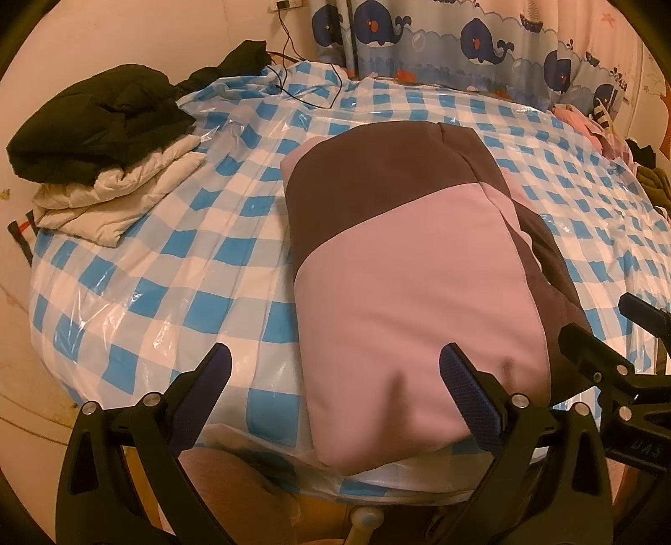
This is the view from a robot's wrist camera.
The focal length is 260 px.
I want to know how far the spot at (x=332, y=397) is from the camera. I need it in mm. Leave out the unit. 168
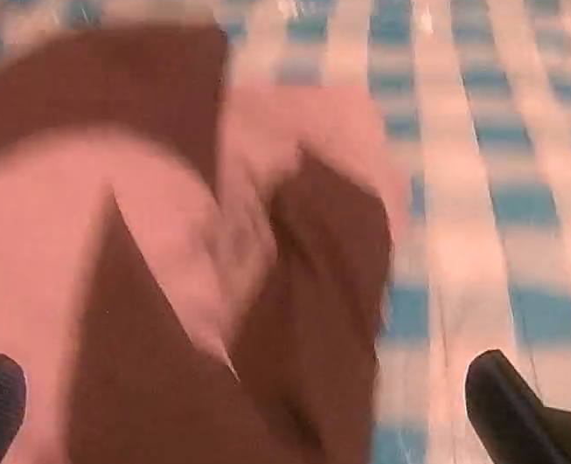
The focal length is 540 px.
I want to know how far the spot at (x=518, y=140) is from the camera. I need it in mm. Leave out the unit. 490
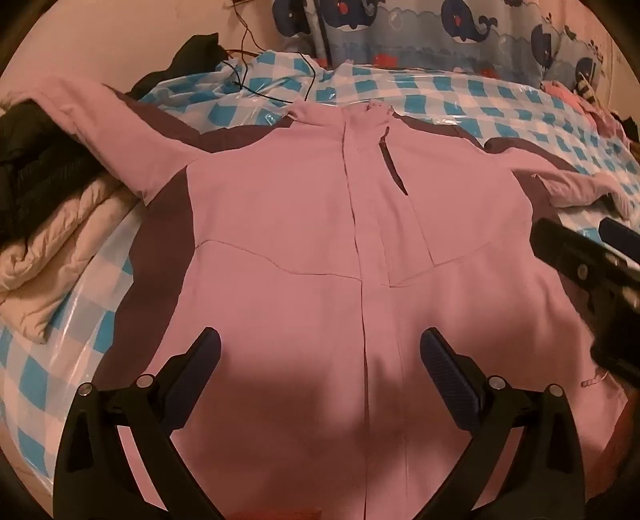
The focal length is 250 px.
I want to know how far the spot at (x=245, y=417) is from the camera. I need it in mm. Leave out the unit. 139
